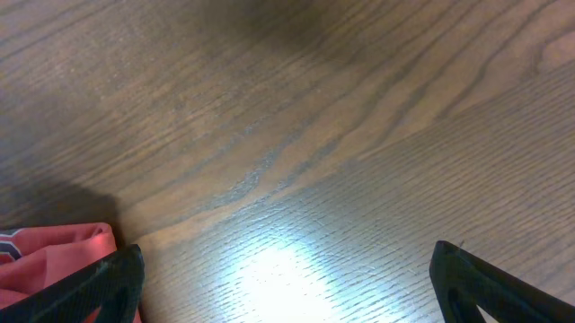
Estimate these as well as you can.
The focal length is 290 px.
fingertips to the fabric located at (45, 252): 9.3 in.
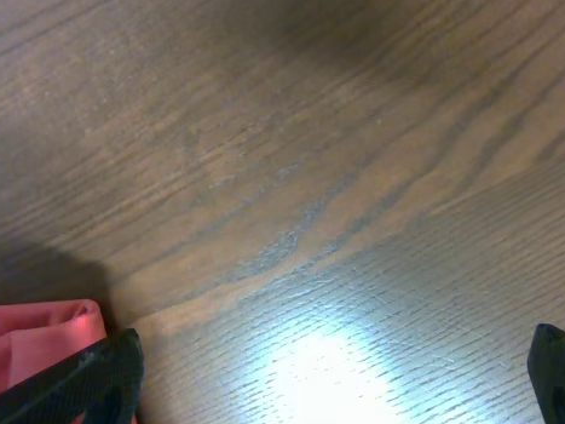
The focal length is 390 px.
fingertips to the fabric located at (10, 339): 9.3 in.
